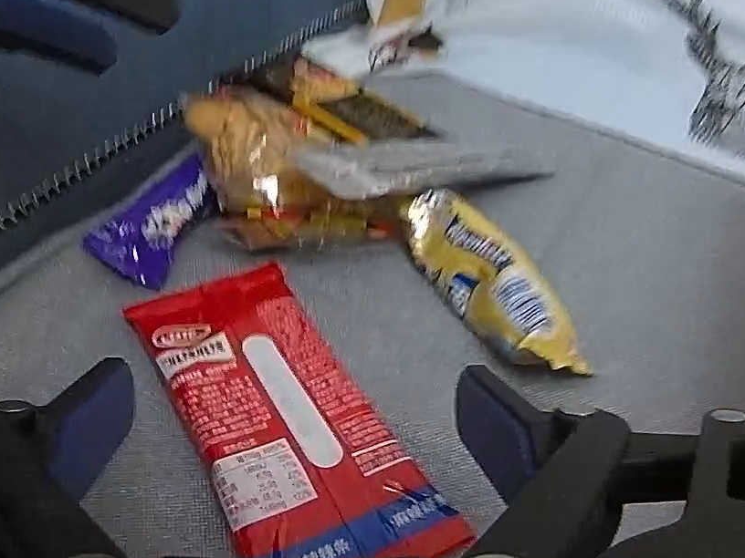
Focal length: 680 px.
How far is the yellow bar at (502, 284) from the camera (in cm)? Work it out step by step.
Real span ≈ 3.7 cm
Edges: (460, 319), (533, 259)
Span in the image = √((533 - 460)² + (319 - 259)²) = 94 px
Depth = focal length × real span / span in the image = 680 × 3.7 / 94 = 26.8 cm
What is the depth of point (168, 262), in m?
0.281
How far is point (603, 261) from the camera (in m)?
0.289
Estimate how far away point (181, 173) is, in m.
0.312
